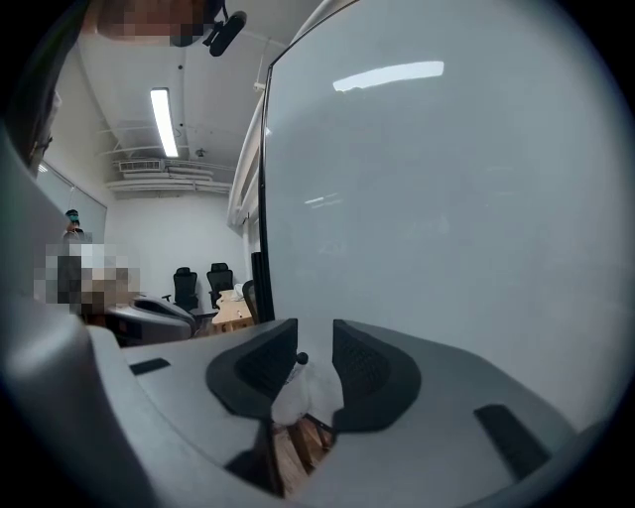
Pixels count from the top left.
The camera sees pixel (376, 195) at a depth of 12.8 centimeters.
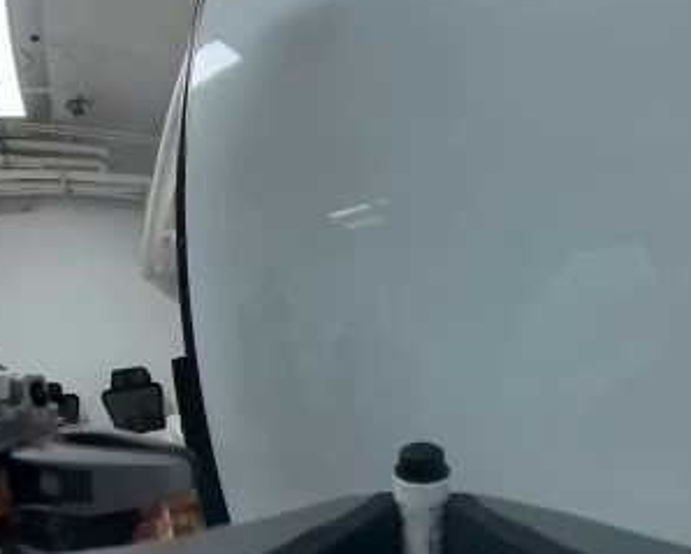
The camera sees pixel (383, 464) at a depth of 18.4 centimeters.
